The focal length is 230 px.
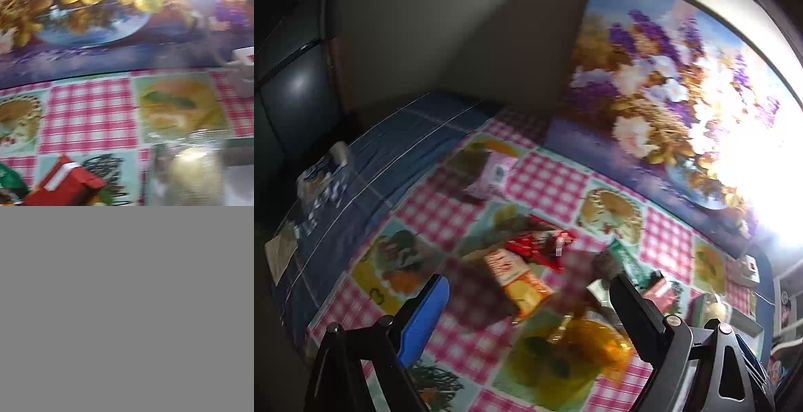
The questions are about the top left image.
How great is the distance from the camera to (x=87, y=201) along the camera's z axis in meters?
0.220

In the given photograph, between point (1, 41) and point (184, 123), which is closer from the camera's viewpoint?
point (184, 123)

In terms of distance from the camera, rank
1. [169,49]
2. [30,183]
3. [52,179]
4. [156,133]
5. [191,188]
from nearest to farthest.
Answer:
1. [191,188]
2. [52,179]
3. [30,183]
4. [156,133]
5. [169,49]

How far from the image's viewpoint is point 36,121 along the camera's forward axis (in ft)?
0.984

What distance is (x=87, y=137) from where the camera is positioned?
0.276 m

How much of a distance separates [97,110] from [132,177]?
10.7 cm

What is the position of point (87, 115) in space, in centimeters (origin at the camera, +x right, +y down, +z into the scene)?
(-5.2, 1.6, 30.2)

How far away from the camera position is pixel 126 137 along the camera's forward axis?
27.2cm

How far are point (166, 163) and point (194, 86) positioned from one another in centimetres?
15.3

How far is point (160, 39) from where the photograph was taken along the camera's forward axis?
330mm

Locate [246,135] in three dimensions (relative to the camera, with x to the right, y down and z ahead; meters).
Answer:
(0.155, 0.033, 0.261)

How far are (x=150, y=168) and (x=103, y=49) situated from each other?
0.196 m

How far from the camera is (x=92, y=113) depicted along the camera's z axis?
30.2 centimetres

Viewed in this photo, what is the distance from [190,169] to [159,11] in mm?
221

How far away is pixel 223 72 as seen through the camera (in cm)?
34.5

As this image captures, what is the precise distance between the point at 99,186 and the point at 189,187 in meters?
0.095

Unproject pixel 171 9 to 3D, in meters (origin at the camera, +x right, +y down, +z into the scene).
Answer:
(0.070, -0.134, 0.307)

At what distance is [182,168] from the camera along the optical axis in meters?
0.192

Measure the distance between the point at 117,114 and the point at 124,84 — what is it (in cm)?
5.8

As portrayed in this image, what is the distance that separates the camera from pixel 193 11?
30.8 cm

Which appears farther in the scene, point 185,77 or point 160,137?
point 185,77

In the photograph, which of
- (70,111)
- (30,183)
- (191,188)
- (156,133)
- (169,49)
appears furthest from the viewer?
(169,49)

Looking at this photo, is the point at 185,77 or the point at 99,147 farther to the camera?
the point at 185,77
